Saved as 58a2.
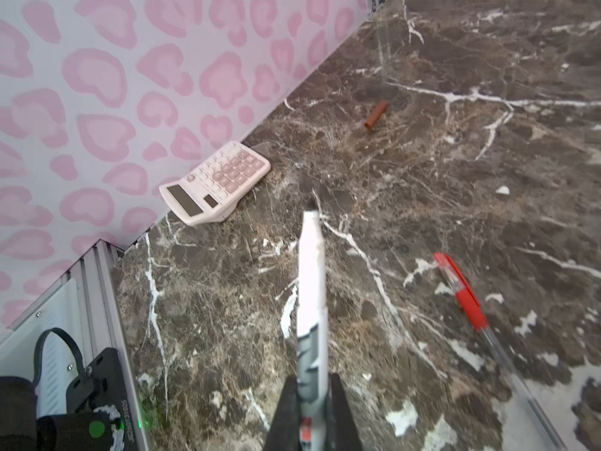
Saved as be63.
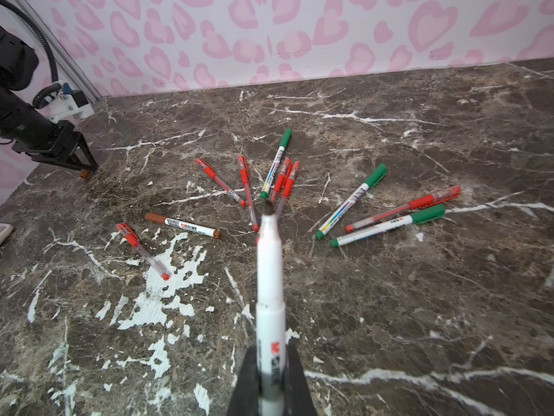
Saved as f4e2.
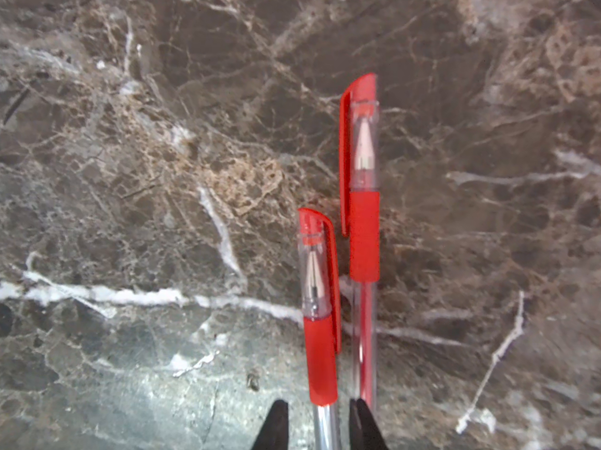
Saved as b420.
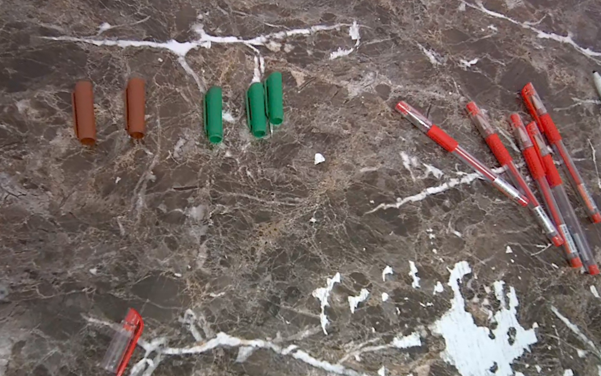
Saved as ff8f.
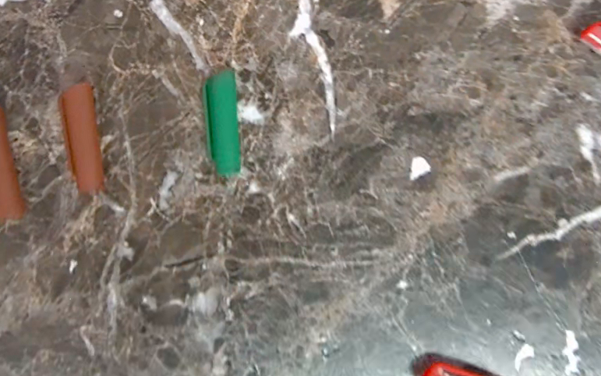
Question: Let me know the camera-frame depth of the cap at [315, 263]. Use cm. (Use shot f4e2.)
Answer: Depth: 11 centimeters.

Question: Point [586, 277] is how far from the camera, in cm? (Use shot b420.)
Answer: The camera is 38 centimeters from point [586, 277].

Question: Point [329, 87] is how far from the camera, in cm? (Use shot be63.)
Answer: Around 48 centimeters.

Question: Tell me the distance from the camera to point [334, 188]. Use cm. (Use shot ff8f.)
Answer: That's 24 centimeters.

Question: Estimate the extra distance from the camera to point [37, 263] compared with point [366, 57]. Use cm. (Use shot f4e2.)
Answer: My estimate is 2 centimeters.

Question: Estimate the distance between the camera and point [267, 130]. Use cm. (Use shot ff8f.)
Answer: Around 23 centimeters.

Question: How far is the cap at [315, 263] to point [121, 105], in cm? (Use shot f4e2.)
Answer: Best guess: 9 centimeters.

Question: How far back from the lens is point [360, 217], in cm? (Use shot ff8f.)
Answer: Close to 24 centimeters.

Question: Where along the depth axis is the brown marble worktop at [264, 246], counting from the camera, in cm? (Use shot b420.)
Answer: Maybe 28 centimeters.

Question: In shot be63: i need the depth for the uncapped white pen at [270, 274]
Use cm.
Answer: Its depth is about 7 centimeters.

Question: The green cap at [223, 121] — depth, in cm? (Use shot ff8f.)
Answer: About 22 centimeters.

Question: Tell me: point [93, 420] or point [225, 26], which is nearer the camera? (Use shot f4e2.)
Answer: It looks like point [225, 26] is nearer.

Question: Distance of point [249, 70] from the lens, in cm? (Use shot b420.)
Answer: About 33 centimeters.

